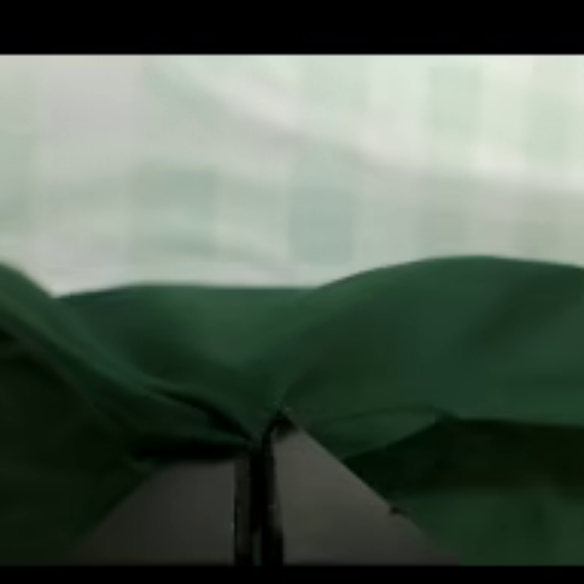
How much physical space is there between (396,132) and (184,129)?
118mm

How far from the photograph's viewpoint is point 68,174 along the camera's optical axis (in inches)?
11.08

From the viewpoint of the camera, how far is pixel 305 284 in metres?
0.344

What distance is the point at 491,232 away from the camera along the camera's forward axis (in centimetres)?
41.5

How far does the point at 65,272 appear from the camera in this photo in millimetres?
282

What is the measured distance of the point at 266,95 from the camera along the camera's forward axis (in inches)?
12.96

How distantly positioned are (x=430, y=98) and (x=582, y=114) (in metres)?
0.125

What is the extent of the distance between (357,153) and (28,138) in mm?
156

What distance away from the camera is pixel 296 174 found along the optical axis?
340 millimetres

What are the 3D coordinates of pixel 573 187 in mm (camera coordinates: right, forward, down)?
(170, 451, -63)

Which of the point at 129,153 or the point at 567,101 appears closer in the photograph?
the point at 129,153

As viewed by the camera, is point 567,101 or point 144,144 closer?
point 144,144

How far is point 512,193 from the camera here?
0.422 m

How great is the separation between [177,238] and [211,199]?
0.077 ft

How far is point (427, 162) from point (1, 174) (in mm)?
214

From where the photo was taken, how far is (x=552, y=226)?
443 mm

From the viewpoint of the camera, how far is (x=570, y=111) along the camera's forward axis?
17.54 inches

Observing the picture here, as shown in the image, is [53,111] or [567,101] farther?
[567,101]

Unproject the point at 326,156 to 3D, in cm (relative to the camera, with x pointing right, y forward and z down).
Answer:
(1.6, 34.9, -6.4)

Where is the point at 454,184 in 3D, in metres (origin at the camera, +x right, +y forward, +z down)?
(0.087, 0.396, -0.058)
